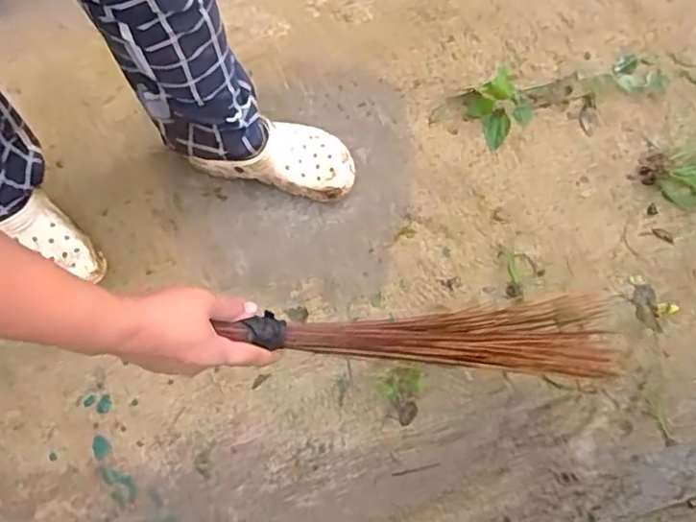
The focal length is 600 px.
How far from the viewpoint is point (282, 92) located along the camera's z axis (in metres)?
1.00

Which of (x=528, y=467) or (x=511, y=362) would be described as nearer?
(x=511, y=362)

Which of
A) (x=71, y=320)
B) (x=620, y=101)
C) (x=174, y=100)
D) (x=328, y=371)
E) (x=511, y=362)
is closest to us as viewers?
(x=71, y=320)

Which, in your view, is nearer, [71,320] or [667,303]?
[71,320]

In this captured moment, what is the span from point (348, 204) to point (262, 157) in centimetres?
15.3

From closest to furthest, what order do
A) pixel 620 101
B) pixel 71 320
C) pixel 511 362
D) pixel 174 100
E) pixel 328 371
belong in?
pixel 71 320
pixel 511 362
pixel 174 100
pixel 328 371
pixel 620 101

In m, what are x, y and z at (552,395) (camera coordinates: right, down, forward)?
(0.293, 0.193, 0.857)

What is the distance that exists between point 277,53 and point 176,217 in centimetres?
33.6

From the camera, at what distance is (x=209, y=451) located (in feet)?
2.80

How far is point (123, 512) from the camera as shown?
32.82 inches

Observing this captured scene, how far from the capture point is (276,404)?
34.06 inches

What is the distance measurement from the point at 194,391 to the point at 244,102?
16.68 inches

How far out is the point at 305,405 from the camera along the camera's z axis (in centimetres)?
86.5

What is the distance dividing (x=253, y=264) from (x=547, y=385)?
47.2 cm

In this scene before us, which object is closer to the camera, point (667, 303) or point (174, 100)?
point (174, 100)

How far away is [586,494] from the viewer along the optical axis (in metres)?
0.82

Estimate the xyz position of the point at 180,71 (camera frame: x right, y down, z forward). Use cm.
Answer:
(-20.4, -23.0, 72.4)

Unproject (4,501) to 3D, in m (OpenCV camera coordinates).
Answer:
(-0.476, 0.333, 0.829)

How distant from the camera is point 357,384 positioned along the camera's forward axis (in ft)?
2.84

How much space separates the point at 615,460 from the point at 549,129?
1.679 feet

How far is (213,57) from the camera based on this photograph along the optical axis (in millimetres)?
740

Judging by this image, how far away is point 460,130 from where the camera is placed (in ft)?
3.18

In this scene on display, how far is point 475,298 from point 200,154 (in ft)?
1.52
